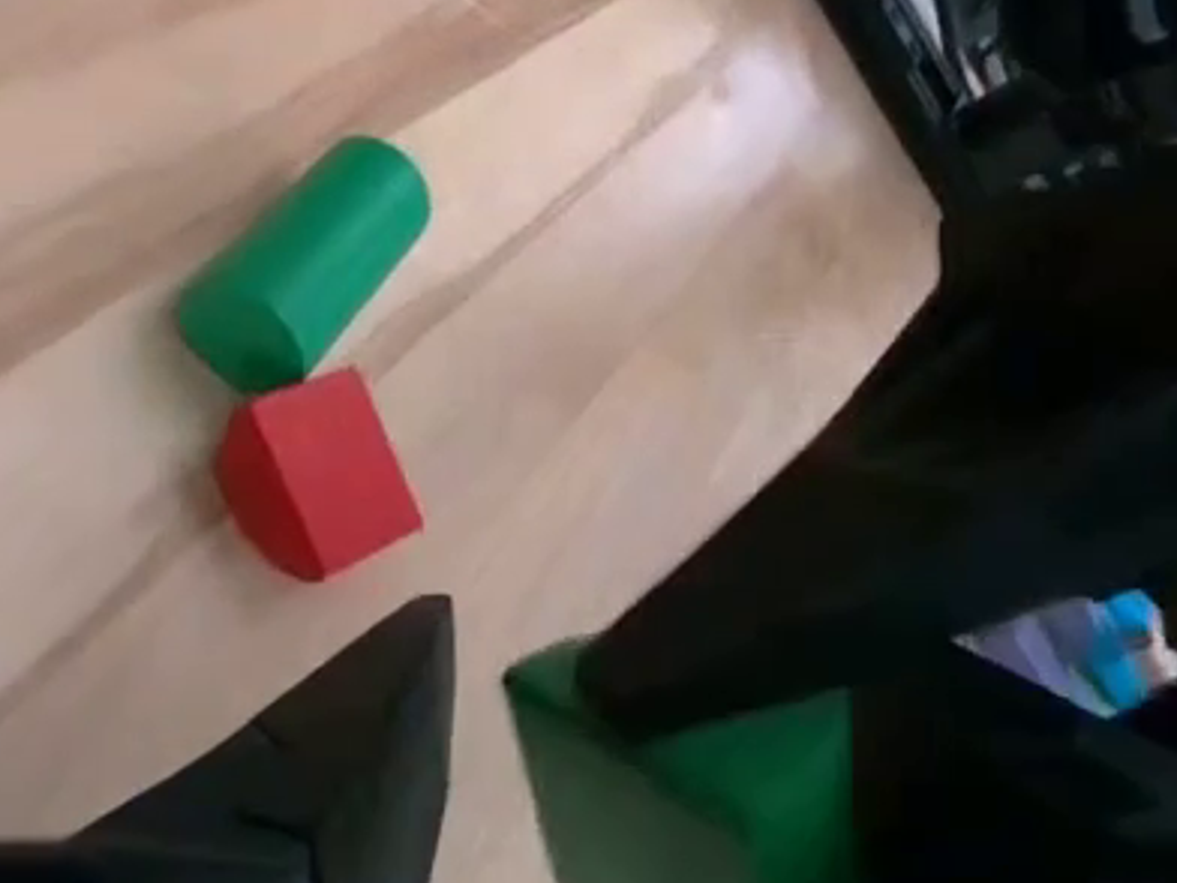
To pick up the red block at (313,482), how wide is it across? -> 3 cm
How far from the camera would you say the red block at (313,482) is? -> 19 cm
